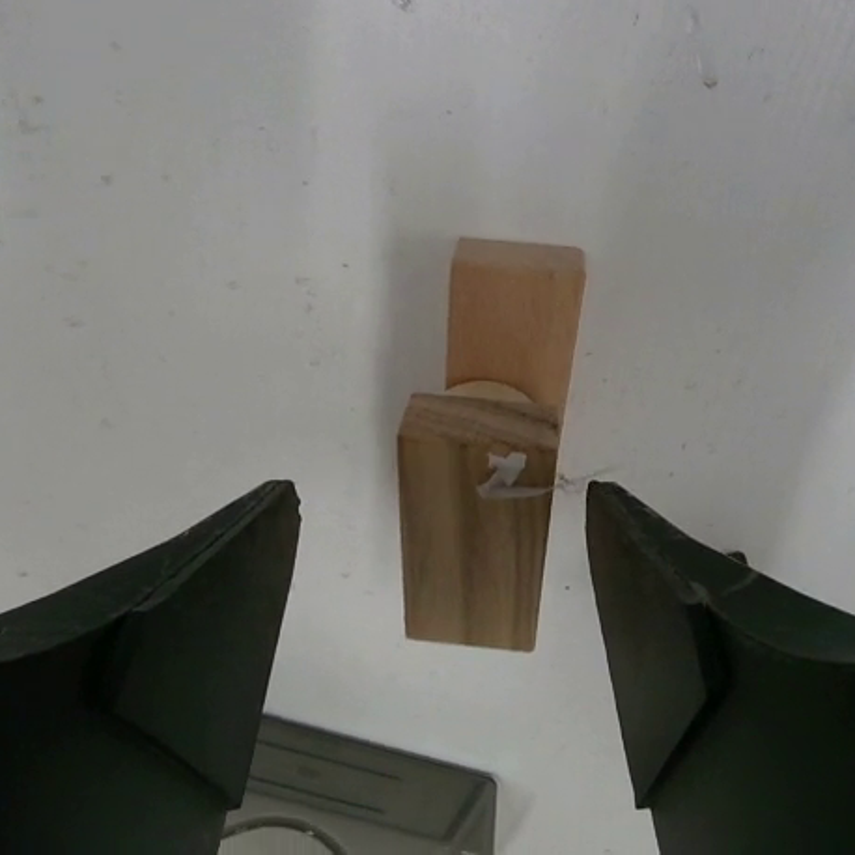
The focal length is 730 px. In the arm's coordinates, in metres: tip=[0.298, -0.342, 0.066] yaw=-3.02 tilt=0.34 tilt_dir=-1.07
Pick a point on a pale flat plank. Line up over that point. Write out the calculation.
Pale flat plank: pixel (519, 305)
Going straight down, the gripper lands at: (435, 497)
Error right in the image ≈ 0.014 m
Error up in the image ≈ 0.026 m
Image right, in the arm's axes = (cos(yaw), sin(yaw)) = (cos(-3.02), sin(-3.02)) = (-0.993, -0.121)
Image up, in the arm's axes = (-sin(yaw), cos(yaw)) = (0.121, -0.993)
Move = error right * image right + error up * image up = 0.014 * (-0.993, -0.121) + 0.026 * (0.121, -0.993) = (-0.011, -0.028) m
New position = tip + move = (0.298, -0.342) + (-0.011, -0.028) = (0.287, -0.370) m
Distance to move = sqrt((-0.011)^2 + (-0.028)^2) = 0.030 m
Lined up before the move (within 0.02 m)? 0.030 >= 0.02, so no
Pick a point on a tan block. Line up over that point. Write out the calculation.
Tan block: pixel (475, 547)
Going straight down, the gripper lands at: (435, 497)
Error right in the image ≈ 0.009 m
Error up in the image ≈ -0.005 m
Image right, in the arm's axes = (cos(yaw), sin(yaw)) = (cos(-3.02), sin(-3.02)) = (-0.993, -0.121)
Image up, in the arm's axes = (-sin(yaw), cos(yaw)) = (0.121, -0.993)
Move = error right * image right + error up * image up = 0.009 * (-0.993, -0.121) + (-0.005) * (0.121, -0.993) = (-0.010, 0.004) m
New position = tip + move = (0.298, -0.342) + (-0.010, 0.004) = (0.288, -0.338) m
Distance to move = sqrt((-0.010)^2 + 0.004^2) = 0.011 m
Lined up before the move (within 0.02 m)? 0.011 < 0.02, so yes
